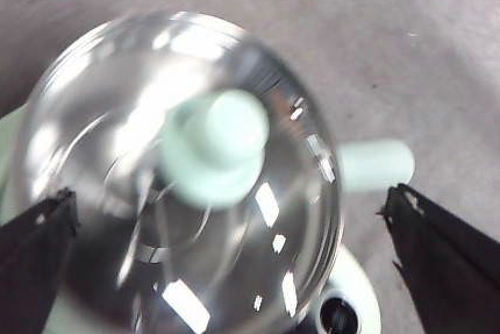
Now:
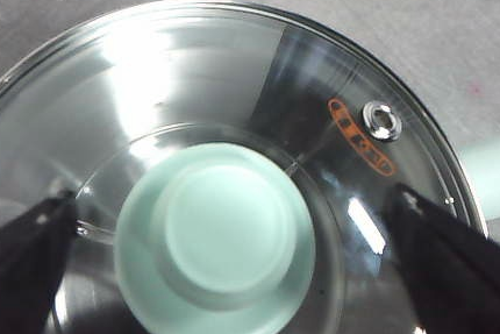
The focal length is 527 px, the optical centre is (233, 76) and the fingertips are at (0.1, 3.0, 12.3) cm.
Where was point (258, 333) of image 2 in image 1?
[236, 191]
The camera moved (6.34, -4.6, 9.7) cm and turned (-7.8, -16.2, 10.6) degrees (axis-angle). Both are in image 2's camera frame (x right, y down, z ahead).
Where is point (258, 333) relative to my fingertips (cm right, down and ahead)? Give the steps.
In image 1: (236, 191)
Lens distortion: small
Corrected for the turn = (236, 191) rotated by (7.8, 16.2, -10.6) degrees = (403, 104)
Parallax in y = 104 - 333 = -229 px
Pixels from centre = 104 - 76 = 28 px
Depth = (focal length * move down - pixels from centre * move ahead) / parallax = (527 * (-4.6) - 28 * 9.7) / (-229) = (-2424.2 - 271.6) / (-229) = -2695.8 / (-229) = 11.8 cm
Right of the camera = (x - centre x) * depth / focal length = (258 - 233) * 11.8 / 527 = 0.6 cm
Down from the camera = (y - centre y) * depth / focal length = (333 - 76) * 11.8 / 527 = 5.8 cm
From the fingertips = (right, down, depth) - fingertips = (0.6, 5.8, 11.8) - (0.1, 3.0, 12.3) = (0.5, 2.8, -0.5) cm
Would the fingertips close on that exact spot? no
